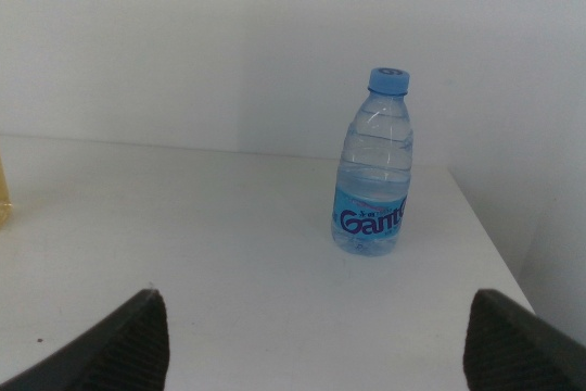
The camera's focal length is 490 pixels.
Check the distance from my fingertips to the bottle seen at (372,183).
303mm
